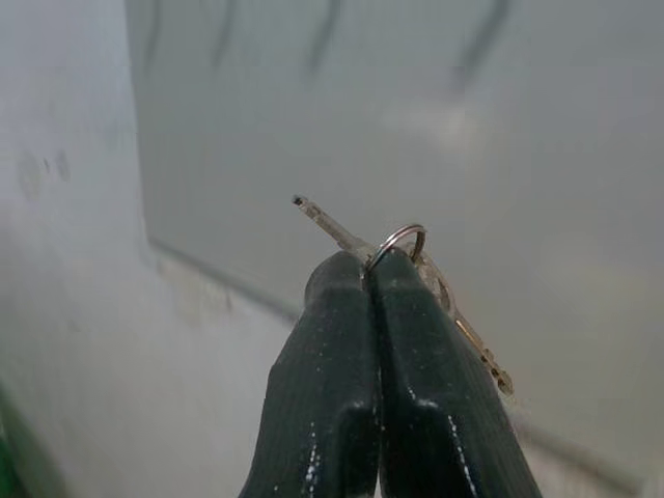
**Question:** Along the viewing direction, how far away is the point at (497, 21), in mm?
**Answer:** 123 mm, roughly.

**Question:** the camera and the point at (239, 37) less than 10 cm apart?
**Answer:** no

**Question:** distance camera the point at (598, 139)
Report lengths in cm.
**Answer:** The point at (598, 139) sits about 11.3 cm away.

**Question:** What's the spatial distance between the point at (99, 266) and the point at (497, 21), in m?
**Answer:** 0.379 m

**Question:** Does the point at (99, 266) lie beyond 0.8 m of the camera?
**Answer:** no

